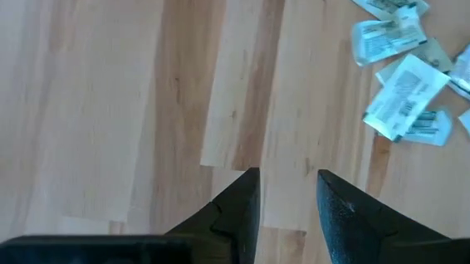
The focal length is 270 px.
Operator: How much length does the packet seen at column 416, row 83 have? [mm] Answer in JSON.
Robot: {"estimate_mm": 61}
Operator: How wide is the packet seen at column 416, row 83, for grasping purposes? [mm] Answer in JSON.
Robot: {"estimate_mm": 34}
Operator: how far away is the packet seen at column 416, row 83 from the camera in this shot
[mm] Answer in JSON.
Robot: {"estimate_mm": 204}
